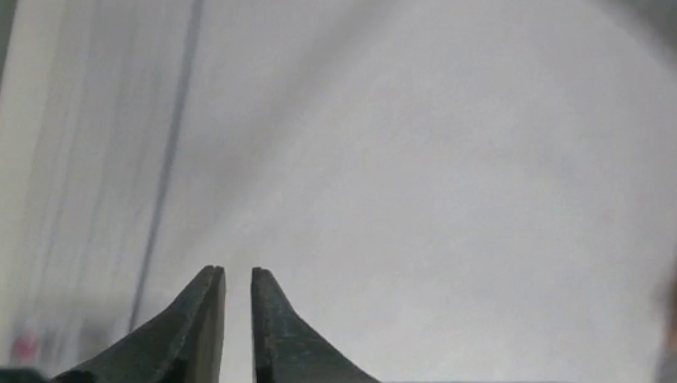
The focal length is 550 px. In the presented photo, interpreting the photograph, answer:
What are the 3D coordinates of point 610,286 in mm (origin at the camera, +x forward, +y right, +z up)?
(488, 224, -80)

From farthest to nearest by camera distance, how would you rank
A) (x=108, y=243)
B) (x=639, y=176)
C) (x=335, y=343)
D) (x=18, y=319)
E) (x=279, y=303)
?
1. (x=639, y=176)
2. (x=335, y=343)
3. (x=108, y=243)
4. (x=18, y=319)
5. (x=279, y=303)

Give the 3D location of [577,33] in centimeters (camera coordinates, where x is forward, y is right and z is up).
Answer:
(43.0, 17.2, 11.5)

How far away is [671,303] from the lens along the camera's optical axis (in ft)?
1.837

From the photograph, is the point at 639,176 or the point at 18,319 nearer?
the point at 18,319

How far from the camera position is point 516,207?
15.76 inches

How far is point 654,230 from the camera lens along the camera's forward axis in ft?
1.736

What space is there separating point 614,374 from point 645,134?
0.208m

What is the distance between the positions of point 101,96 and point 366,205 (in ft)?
0.511

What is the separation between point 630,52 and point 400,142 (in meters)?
0.263

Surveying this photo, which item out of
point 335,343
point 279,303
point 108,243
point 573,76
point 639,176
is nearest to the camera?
point 279,303

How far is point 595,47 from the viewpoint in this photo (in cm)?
44.6

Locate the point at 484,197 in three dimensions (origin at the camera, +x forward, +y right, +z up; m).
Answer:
(0.377, 0.094, -0.005)

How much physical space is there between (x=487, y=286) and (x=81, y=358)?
26.9 centimetres

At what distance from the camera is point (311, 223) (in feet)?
0.954

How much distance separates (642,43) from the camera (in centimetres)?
48.9

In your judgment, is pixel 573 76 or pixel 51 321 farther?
pixel 573 76

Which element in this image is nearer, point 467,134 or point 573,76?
point 467,134

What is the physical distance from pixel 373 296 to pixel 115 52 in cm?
19.3

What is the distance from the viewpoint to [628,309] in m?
0.511

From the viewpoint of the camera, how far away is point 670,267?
553 millimetres

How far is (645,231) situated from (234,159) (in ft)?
1.353

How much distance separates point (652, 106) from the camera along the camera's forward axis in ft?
1.664
